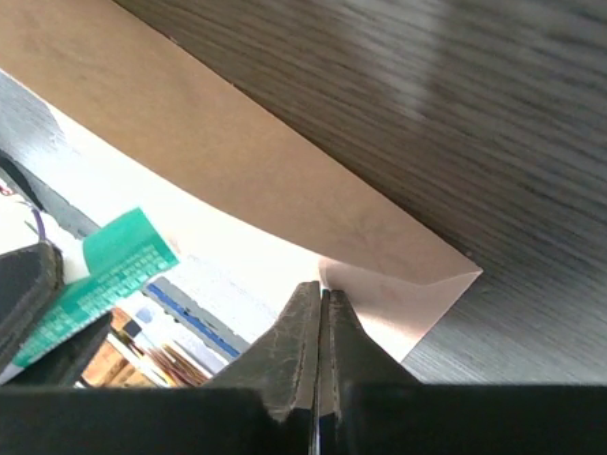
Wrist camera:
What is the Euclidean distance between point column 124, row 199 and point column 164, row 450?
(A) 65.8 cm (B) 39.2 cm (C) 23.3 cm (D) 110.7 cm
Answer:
C
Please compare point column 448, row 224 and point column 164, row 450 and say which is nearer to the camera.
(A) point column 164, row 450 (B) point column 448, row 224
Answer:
A
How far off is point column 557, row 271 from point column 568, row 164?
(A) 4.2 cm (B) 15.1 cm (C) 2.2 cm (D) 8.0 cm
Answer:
C
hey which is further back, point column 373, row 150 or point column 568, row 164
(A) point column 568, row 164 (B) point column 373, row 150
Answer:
B
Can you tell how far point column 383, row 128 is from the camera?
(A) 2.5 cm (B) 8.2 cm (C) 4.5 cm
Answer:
B
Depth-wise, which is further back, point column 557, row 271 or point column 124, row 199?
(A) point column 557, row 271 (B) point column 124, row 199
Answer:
B
